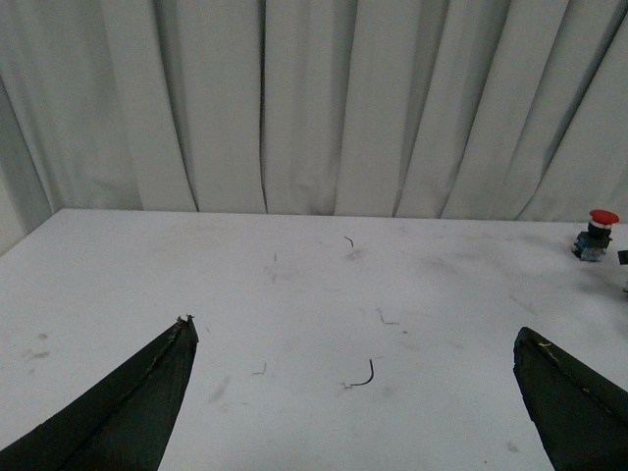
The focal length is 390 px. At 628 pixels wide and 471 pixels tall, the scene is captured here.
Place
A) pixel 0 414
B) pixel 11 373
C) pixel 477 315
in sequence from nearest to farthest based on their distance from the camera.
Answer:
pixel 0 414 < pixel 11 373 < pixel 477 315

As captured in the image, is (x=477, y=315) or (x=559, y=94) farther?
(x=559, y=94)

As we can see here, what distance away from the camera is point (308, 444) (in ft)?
1.11

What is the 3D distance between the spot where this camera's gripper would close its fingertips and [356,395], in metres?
0.31

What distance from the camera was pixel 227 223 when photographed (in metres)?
0.67

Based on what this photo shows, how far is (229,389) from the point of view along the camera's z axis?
1.258 feet

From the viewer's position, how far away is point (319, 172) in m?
0.65

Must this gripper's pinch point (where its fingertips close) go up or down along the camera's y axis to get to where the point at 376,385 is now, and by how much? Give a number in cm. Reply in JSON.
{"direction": "down", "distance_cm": 12.4}

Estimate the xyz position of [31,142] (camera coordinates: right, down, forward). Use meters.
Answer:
(-0.441, -0.153, 0.604)

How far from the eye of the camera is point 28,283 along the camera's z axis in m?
0.52

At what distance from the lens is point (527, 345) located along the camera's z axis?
0.10 metres

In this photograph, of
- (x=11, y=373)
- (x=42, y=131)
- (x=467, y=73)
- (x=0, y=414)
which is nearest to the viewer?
(x=0, y=414)

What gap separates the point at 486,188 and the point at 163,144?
1.743 ft

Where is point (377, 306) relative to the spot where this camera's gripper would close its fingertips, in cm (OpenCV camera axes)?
(7.1, 6.3, 40.0)

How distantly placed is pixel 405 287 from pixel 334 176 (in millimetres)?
224

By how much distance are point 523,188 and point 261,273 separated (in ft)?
1.53

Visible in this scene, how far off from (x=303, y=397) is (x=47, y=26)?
57.0cm

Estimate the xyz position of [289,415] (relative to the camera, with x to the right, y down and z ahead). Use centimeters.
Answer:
(-2.3, 16.2, 36.2)

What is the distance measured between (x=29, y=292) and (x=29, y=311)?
0.04 m

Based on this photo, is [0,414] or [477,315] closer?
[0,414]

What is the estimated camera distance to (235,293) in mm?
513

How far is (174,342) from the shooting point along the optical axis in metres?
0.09

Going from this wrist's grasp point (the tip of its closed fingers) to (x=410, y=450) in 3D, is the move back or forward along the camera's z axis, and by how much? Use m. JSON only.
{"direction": "forward", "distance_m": 0.235}

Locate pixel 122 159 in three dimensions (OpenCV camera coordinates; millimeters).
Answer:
(-316, -134, 637)

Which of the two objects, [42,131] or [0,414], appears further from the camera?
[42,131]

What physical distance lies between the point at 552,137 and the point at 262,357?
1.809ft

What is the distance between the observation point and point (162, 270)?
552 mm
